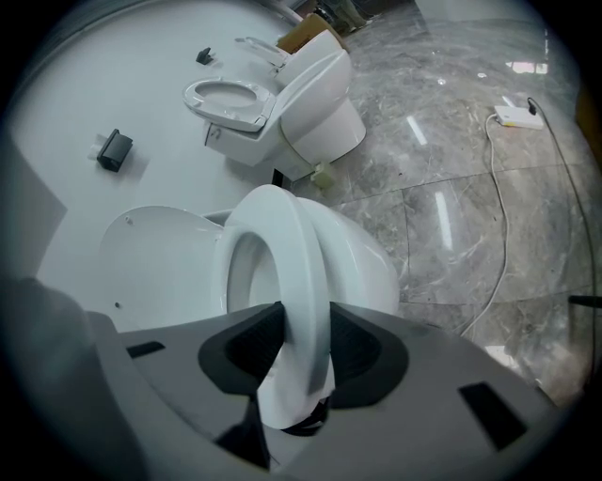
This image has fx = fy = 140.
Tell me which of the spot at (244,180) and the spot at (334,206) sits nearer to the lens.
The spot at (334,206)
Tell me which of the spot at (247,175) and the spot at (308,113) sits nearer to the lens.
The spot at (308,113)
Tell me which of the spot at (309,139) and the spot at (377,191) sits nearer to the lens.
The spot at (377,191)
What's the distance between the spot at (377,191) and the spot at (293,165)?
54.9 cm
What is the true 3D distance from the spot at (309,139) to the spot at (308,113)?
16.3 cm
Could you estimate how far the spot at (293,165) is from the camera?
83.4 cm
